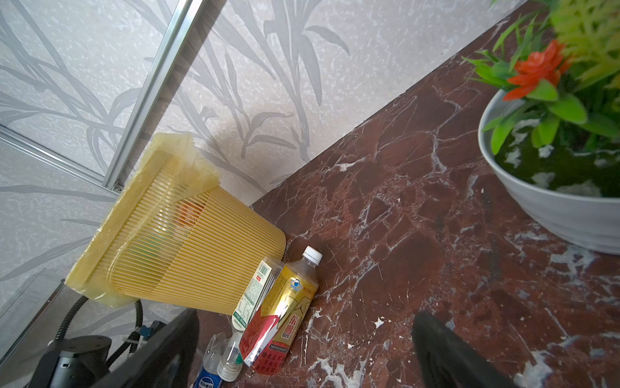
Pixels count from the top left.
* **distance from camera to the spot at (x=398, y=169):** 0.37 meters
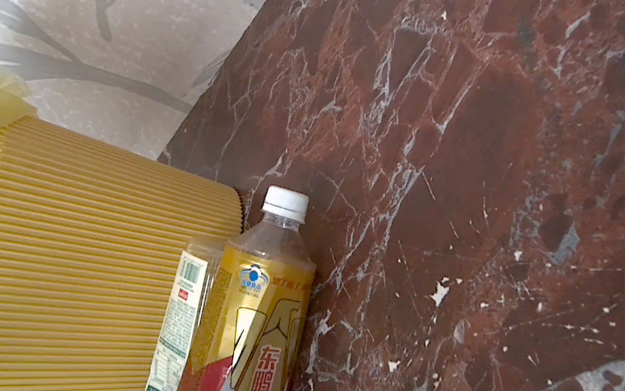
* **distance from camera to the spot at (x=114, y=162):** 0.44 meters
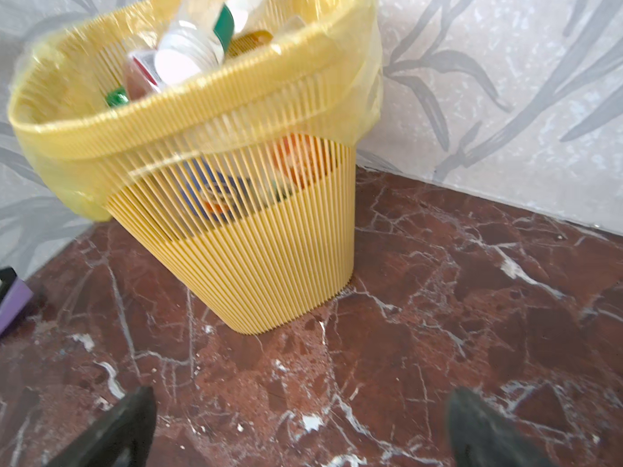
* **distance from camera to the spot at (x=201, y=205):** 0.20 meters
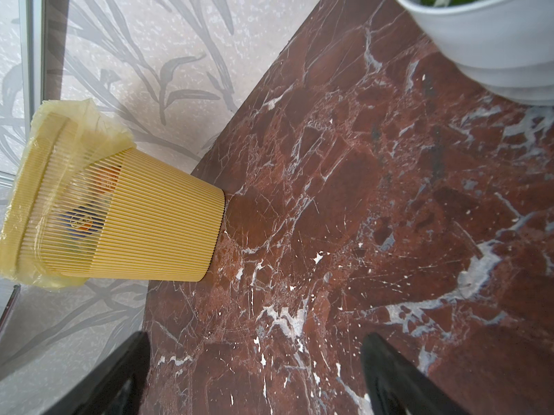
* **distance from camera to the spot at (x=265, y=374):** 0.28 meters
